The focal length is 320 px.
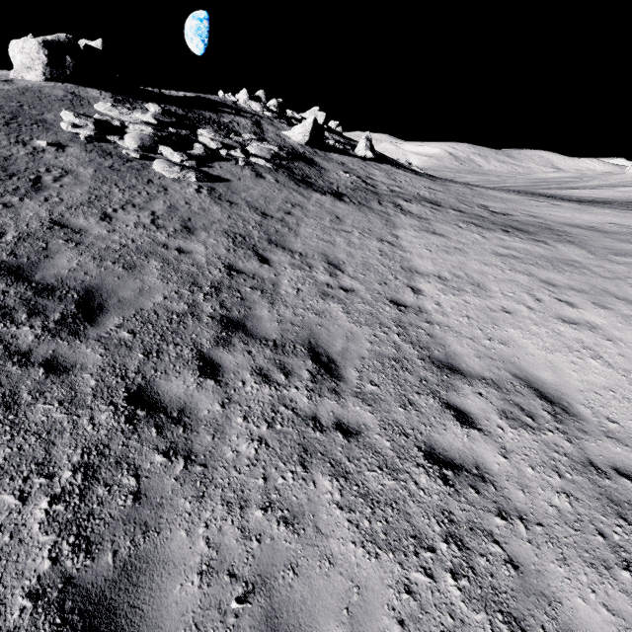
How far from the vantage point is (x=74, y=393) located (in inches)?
163

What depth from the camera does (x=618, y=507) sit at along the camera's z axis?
4.15 meters

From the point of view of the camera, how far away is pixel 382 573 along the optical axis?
10.5 ft

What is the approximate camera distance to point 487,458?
178 inches

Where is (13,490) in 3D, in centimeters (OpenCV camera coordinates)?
(-302, 174, 315)

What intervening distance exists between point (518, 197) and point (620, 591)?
90.9 ft

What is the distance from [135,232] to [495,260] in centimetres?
1098

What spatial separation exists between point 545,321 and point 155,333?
8.62 m

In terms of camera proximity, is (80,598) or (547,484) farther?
(547,484)

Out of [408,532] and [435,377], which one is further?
[435,377]

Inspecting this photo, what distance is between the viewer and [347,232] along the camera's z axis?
11305 millimetres

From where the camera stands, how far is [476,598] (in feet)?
10.4

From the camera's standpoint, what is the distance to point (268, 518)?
343 centimetres

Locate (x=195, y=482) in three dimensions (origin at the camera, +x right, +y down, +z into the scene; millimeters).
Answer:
(-1380, 1899, 3605)

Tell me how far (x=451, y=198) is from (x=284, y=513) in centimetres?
2057

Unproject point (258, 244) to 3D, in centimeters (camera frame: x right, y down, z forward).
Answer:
(-166, -206, 910)

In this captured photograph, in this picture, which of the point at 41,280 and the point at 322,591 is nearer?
the point at 322,591

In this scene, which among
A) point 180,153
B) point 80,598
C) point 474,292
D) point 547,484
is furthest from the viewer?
point 180,153

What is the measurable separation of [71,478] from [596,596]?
567 centimetres

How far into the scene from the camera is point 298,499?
3.66m

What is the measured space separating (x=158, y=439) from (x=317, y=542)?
2214 mm

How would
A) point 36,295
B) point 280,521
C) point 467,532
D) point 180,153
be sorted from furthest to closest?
point 180,153 > point 36,295 > point 467,532 > point 280,521

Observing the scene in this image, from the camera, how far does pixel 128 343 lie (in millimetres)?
5043
